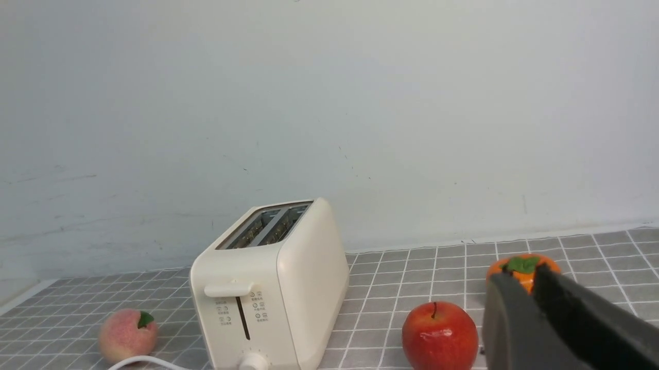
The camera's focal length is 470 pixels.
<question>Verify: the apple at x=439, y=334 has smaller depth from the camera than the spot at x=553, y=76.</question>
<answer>yes</answer>
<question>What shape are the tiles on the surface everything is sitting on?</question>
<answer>Square or rectangular</answer>
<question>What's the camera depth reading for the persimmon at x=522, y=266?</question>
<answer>About 59.0 cm from the camera.</answer>
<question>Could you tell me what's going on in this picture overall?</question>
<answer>A white toaster stands on a gray tiled surface in front of a plain pale wall, with a pinkish peach-like fruit on its left and a shiny red apple on its right. Behind the apple is a round orange fruit with a green top. A dark, blurry gripper reaches in from the lower right.</answer>
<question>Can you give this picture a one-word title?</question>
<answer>Countertop</answer>
